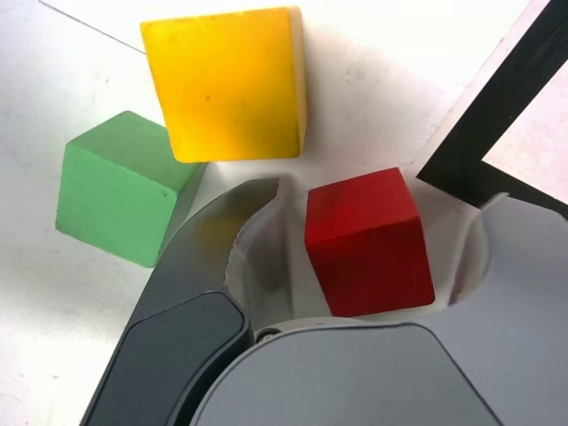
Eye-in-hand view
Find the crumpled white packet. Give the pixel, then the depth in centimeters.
Crumpled white packet not found.
Can you tell how far the surface at 96,38 is from the camera? Round it.
13 cm.
is the green cube closer than 20 cm to the camera
True or false?
True.
is the red cube further away than 30 cm from cam
True or false?
False.
How far is the surface at 329,277 from me, looking through this camera? Round it.
12 cm.
Out of the yellow cube and the surface at 415,51, which one is the farther away?
The surface at 415,51.
